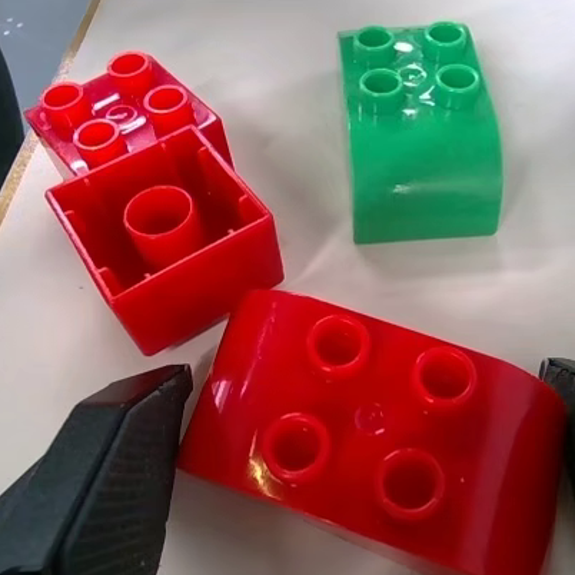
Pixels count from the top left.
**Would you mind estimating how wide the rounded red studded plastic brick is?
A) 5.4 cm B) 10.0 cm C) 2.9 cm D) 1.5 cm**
C

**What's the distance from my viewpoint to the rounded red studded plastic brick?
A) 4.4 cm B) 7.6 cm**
B

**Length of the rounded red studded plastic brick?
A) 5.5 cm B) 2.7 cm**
A

